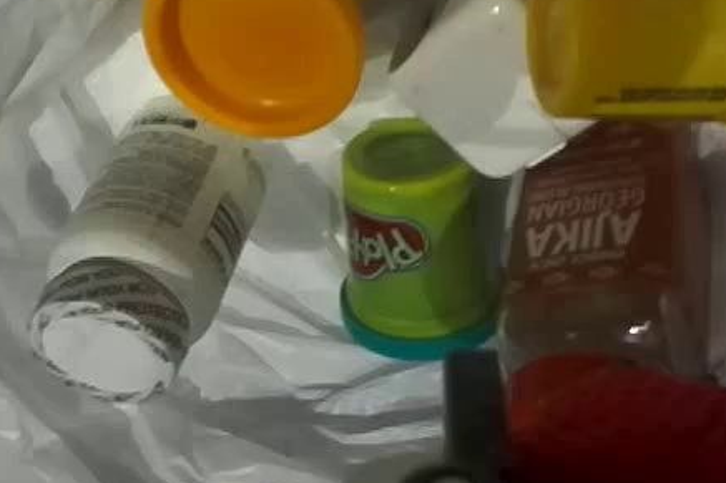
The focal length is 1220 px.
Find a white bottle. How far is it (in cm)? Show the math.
Position in the image: (147, 251)
Edge pixels: (73, 214), (221, 297)
Apparent size = sqrt((221 - 73)^2 + (297 - 214)^2) = 170 px
Physical size: about 4.4 cm
Depth = focal length * physical size / apparent size = 1220 * 4.4 / 170 = 31.6 cm
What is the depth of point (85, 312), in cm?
30.4
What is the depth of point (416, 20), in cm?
30.8
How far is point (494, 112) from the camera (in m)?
0.31
